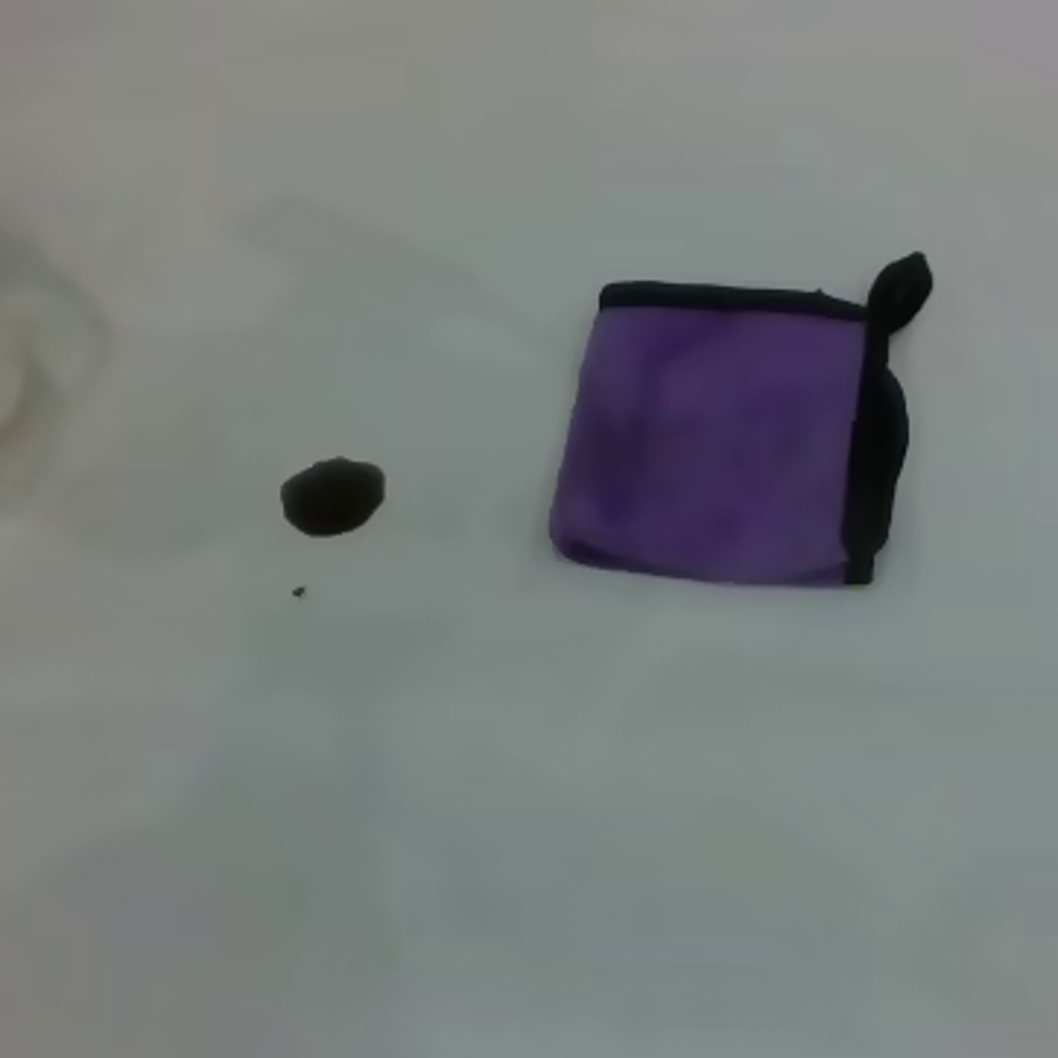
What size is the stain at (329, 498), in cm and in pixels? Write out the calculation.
Actual span ≈ 3.5 cm
Edge pixels: (282, 498), (384, 498)
Apparent span = 384 − 282 = 102 px
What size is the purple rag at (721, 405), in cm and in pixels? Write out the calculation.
Actual span ≈ 11.3 cm
Edge pixels: (580, 384), (906, 433)
Apparent span = √((906 − 580)² + (433 − 384)²) = 330 px
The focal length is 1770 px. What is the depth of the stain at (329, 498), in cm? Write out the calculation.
Distance from the camera = focal length × actual span / apparent span = 1770 × 3.5 / 102 = 60.7 cm
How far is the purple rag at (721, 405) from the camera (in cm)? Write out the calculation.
Distance from the camera = focal length × actual span / apparent span = 1770 × 11.3 / 330 = 60.6 cm
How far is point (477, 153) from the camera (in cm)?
69.4
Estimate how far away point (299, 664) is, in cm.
57.3
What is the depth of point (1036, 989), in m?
0.496
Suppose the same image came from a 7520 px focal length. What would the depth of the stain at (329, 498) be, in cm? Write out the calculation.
Distance from the camera = focal length × actual span / apparent span = 7520 × 3.5 / 102 = 258.0 cm
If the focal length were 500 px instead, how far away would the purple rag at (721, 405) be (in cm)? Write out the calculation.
Distance from the camera = focal length × actual span / apparent span = 500 × 11.3 / 330 = 17.1 cm
